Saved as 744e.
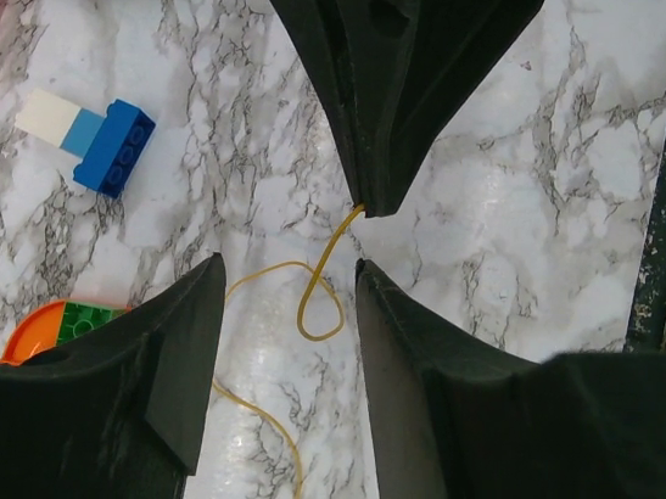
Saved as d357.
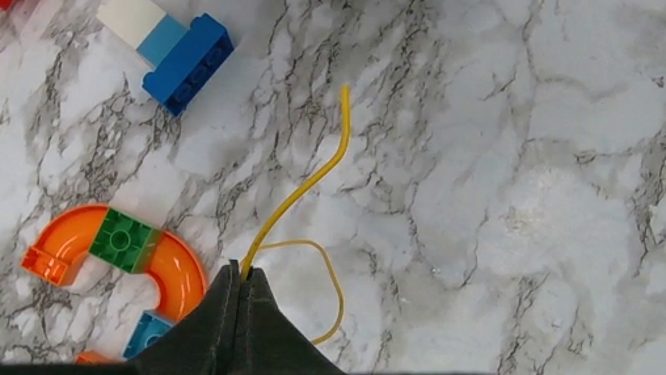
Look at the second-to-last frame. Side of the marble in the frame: right.
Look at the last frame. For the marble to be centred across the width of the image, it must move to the left.
